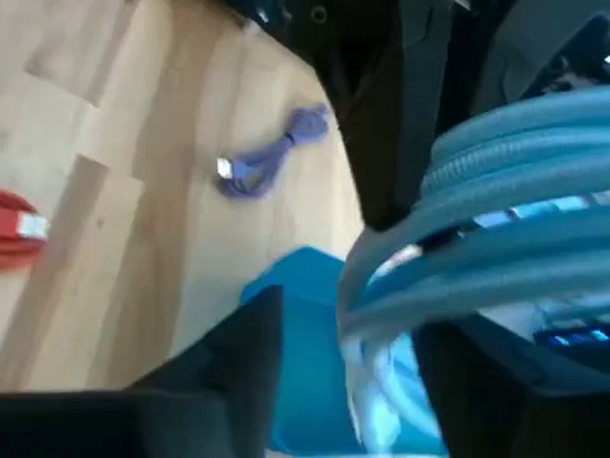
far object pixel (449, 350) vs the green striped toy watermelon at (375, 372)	No green striped toy watermelon in this image
pixel of the teal bin	(299, 286)
pixel of the coil	(521, 191)
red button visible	No
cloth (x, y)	Not found
